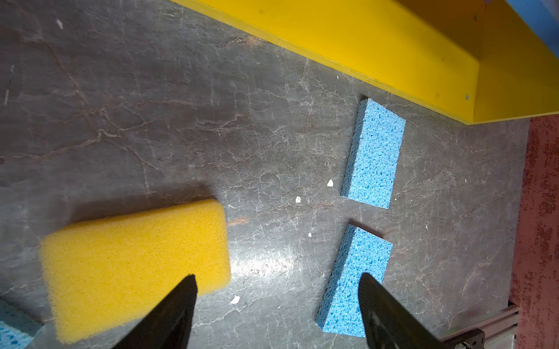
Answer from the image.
To reach where the thick yellow sponge seen at (115, 262) sits, must the blue sponge seen at (367, 184) move closer to the camera or farther from the camera?
a. farther
b. closer
Answer:
b
The thick yellow sponge seen at (115, 262) remains still. In the picture, must the blue sponge seen at (367, 184) travel down or up to get to it?
a. up
b. down
Answer:
b
In this wrist-camera shot, is the blue sponge seen at (367, 184) to the right or the left of the thick yellow sponge seen at (115, 262)?
a. left
b. right
Answer:
b
